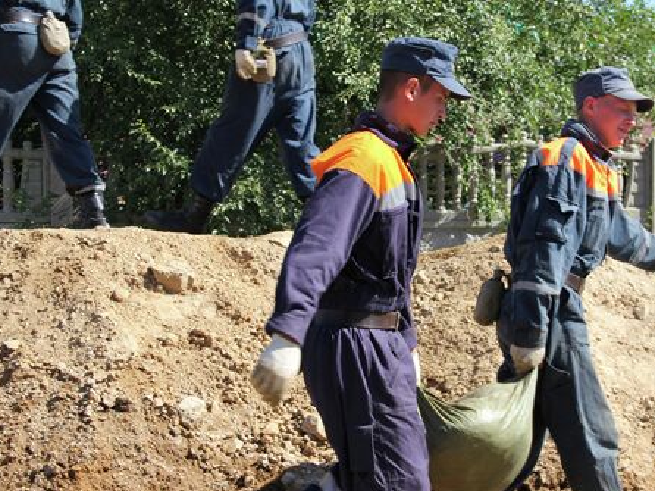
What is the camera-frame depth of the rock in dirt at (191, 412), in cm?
503.5
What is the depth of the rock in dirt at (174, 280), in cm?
569.9
